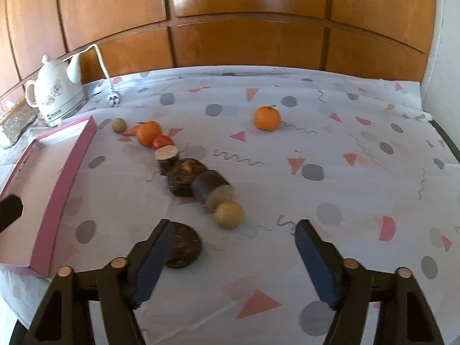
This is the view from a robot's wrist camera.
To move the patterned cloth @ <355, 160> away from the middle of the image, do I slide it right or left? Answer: Right.
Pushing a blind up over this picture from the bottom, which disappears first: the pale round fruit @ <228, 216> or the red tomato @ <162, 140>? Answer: The pale round fruit.
